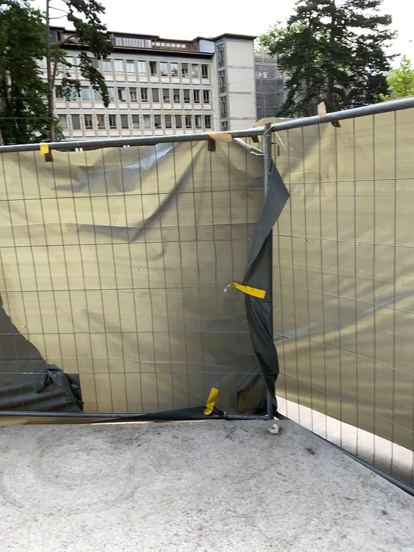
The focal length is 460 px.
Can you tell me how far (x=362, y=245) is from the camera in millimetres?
2623

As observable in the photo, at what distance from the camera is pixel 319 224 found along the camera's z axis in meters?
2.84

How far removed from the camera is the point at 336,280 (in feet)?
9.29

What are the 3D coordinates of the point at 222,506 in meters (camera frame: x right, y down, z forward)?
(0.06, 1.05, 2.07)

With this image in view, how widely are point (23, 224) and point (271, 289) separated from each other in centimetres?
167

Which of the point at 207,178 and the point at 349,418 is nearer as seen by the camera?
the point at 207,178

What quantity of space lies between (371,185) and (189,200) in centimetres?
101

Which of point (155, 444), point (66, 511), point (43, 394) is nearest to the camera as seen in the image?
point (66, 511)

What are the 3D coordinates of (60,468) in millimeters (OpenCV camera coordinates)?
(-799, 1049, 2490)

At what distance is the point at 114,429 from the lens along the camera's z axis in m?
2.87

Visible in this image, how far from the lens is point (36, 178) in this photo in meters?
2.87

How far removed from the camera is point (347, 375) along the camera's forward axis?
9.52ft

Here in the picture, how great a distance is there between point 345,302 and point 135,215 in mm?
1387

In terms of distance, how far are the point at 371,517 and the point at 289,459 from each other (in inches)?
20.4

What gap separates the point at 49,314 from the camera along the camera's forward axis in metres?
3.25

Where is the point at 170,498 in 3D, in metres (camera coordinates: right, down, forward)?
(-0.18, 1.05, 2.16)

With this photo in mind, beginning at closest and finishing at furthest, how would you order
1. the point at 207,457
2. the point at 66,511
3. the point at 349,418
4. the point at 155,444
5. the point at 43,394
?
the point at 66,511
the point at 207,457
the point at 155,444
the point at 349,418
the point at 43,394

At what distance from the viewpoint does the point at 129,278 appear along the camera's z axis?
303 cm

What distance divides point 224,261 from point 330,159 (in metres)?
0.84

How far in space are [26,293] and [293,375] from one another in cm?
196

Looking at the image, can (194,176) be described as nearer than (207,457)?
No

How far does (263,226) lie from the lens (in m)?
2.63

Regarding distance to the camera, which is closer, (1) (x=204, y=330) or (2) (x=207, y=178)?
(2) (x=207, y=178)
